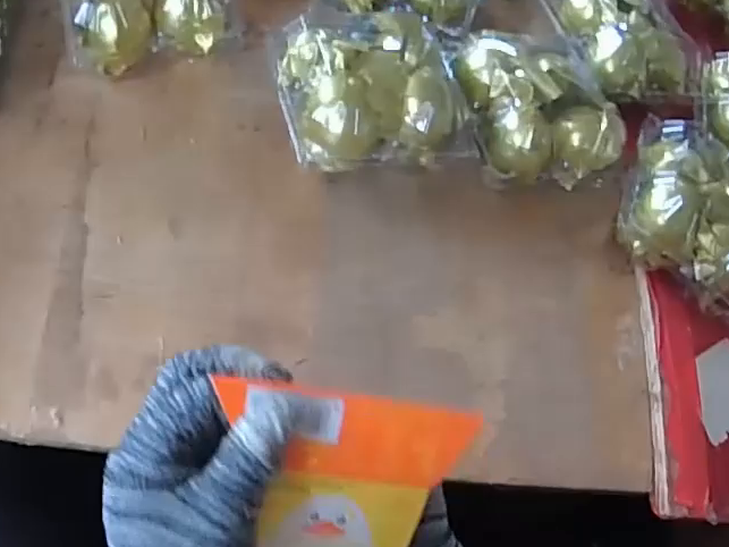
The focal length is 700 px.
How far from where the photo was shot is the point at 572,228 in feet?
1.64

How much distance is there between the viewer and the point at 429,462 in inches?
11.55

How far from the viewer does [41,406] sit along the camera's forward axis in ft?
1.17

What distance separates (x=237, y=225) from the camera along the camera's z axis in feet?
1.43

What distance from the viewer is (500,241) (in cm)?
48.1

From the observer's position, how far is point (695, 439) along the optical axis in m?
0.43

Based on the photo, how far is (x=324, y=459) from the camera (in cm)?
28.1

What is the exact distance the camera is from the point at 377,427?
0.29 m

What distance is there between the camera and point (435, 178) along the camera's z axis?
488mm
